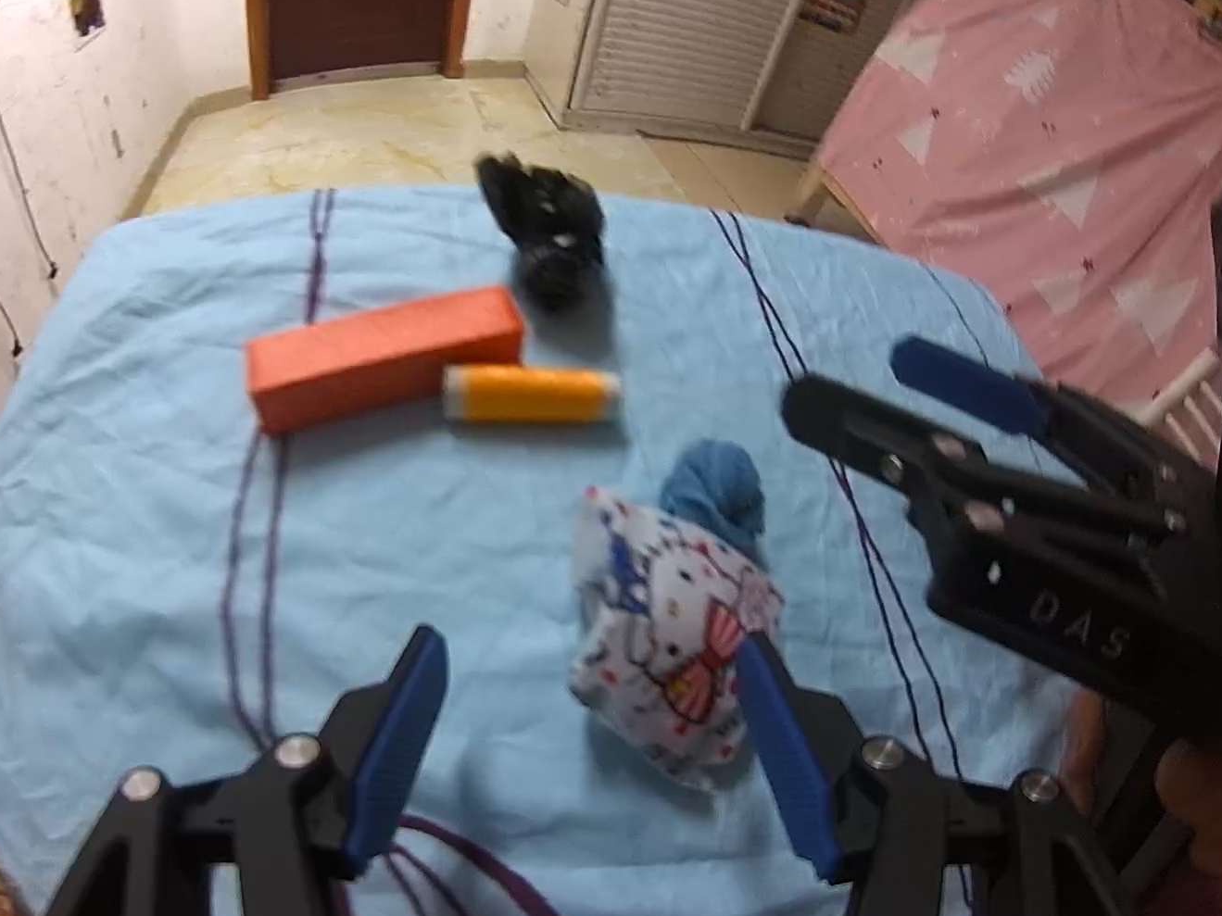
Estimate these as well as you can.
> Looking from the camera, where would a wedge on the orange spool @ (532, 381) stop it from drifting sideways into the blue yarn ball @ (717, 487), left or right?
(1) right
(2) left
(1)
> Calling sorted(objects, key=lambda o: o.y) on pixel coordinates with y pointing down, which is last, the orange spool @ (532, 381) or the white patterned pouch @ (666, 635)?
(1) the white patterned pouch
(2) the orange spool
(1)
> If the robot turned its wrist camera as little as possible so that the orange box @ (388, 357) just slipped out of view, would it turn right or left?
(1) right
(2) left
(1)
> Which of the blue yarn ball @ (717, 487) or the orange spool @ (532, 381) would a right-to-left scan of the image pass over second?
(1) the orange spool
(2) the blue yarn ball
(1)
